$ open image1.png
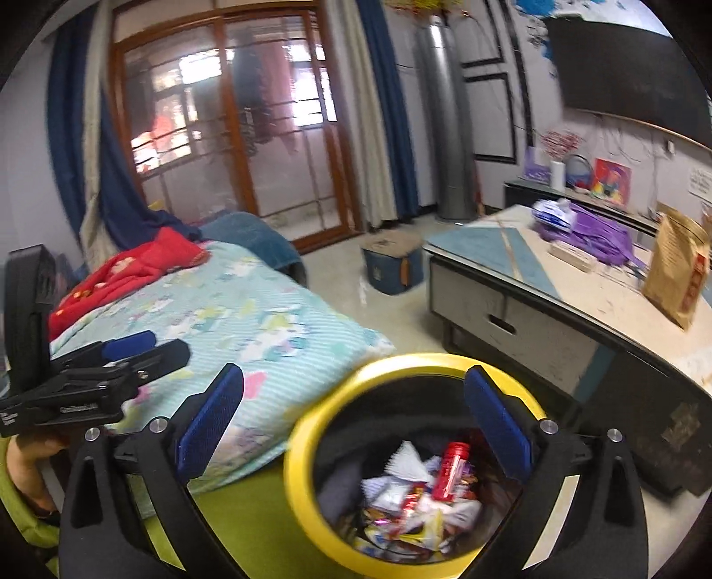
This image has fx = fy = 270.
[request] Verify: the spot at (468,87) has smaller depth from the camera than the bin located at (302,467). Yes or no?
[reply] no
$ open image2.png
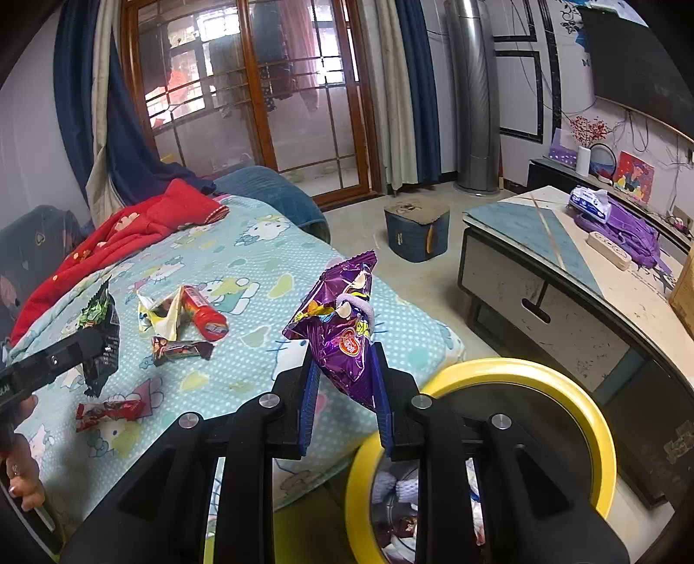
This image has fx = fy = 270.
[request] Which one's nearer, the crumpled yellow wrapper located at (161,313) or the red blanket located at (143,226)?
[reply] the crumpled yellow wrapper
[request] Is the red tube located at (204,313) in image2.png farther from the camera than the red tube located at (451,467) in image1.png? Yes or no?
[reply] no
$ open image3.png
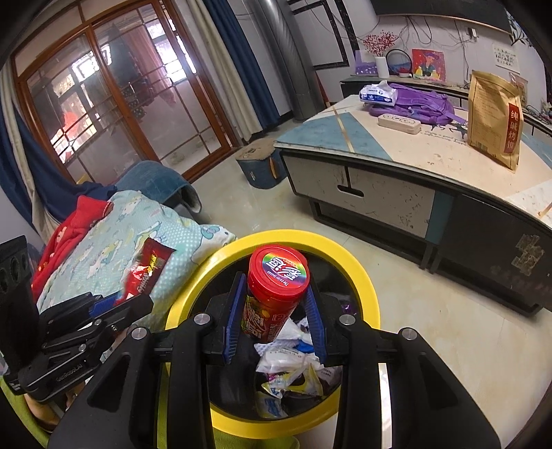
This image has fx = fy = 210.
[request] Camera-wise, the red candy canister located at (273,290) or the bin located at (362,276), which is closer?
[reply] the red candy canister
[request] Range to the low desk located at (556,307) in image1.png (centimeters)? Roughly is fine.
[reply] about 50 centimeters
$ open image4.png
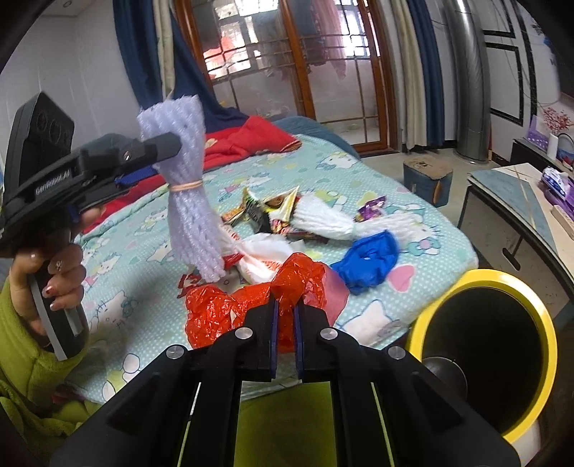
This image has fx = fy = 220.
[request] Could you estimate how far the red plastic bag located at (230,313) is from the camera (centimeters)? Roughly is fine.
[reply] about 13 centimeters
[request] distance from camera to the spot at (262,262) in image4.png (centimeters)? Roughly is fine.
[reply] about 22 centimeters
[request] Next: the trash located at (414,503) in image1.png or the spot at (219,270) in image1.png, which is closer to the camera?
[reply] the trash located at (414,503) in image1.png
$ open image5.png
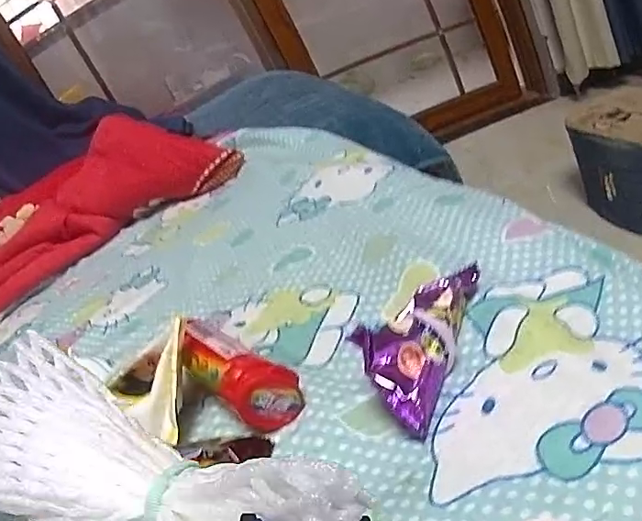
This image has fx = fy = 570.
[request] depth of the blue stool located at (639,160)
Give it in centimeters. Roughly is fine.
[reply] about 103 centimeters
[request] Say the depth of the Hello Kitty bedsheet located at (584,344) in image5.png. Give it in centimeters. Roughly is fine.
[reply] about 21 centimeters
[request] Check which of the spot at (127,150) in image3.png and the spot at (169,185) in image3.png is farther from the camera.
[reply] the spot at (127,150) in image3.png
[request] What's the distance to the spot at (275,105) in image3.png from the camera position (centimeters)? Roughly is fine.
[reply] about 202 centimeters
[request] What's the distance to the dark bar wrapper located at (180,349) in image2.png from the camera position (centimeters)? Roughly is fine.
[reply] about 22 centimeters
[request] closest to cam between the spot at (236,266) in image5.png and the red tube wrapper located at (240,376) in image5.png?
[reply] the red tube wrapper located at (240,376) in image5.png
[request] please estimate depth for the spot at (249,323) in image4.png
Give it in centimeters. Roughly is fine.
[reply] about 9 centimeters
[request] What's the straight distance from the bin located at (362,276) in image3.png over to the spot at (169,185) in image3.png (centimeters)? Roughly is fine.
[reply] about 100 centimeters
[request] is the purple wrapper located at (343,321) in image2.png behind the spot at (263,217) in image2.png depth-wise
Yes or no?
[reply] no
